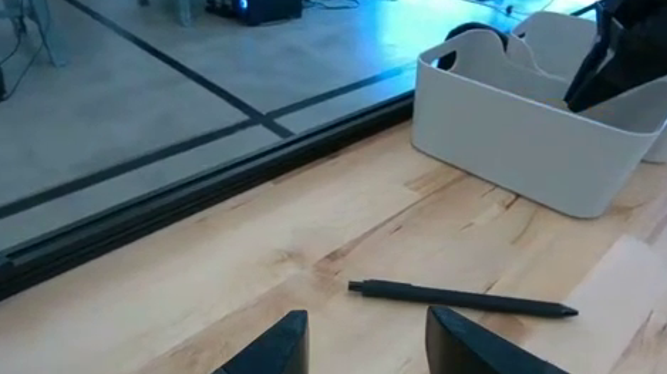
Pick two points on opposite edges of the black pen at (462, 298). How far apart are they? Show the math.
Actual size ≈ 14.4 cm
Endpoints: (349, 285), (577, 313)
Size in pixels = √((577 - 349)² + (313 - 285)²) = 230 px
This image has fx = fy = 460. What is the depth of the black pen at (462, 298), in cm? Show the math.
Distance from the camera = focal length · actual size / size in pixels = 460 · 14.4 / 230 = 28.8 cm
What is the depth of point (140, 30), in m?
2.91
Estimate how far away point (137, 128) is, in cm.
201.8
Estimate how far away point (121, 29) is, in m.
2.92
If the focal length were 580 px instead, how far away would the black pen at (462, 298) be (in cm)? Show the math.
Distance from the camera = focal length · actual size / size in pixels = 580 · 14.4 / 230 = 36.3 cm
